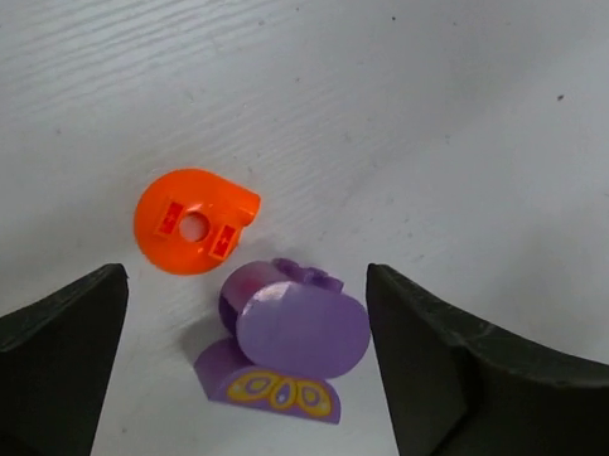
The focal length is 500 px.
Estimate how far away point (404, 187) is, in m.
0.247
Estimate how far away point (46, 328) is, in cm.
9.6
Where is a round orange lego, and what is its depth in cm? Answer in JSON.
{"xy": [192, 213], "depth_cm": 20.4}
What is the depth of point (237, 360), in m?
0.206
